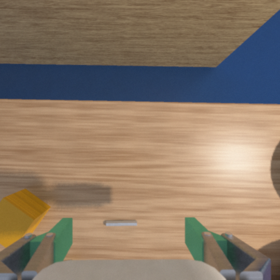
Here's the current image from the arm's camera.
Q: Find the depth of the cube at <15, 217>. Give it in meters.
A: Somewhere near 0.216 m.
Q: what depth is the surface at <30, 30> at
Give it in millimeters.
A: Estimated at 610 mm.
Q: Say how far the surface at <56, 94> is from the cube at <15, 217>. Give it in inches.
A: My estimate is 30.6 in.
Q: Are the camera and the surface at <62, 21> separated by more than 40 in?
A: No.
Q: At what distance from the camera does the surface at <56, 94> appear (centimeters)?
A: Roughly 87.4 cm from the viewpoint.
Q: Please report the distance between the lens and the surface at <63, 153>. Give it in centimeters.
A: The depth is 26.8 cm.
